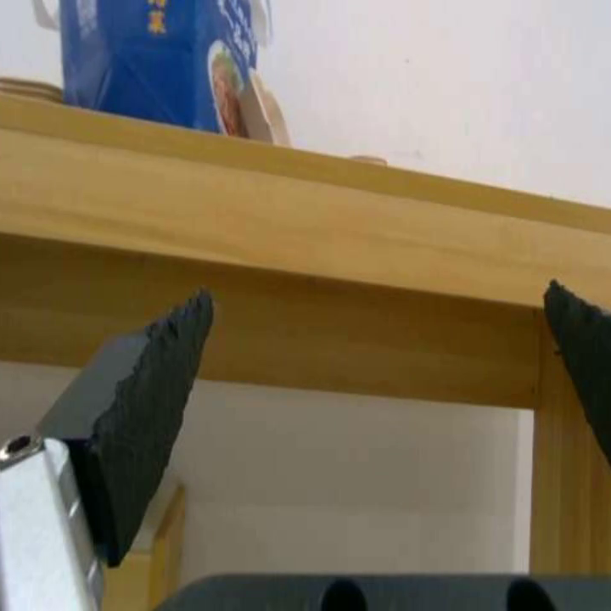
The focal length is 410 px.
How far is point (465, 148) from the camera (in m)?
0.879
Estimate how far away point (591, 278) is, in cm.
43.9
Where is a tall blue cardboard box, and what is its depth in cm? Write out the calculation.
Pixel: (157, 60)
Endpoints: (63, 67), (249, 67)
Apparent span = 249 - 63 = 186 px
Physical span ≈ 22.3 cm
Depth = focal length * physical span / apparent span = 410 * 22.3 / 186 = 49.2 cm
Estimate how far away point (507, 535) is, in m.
0.839
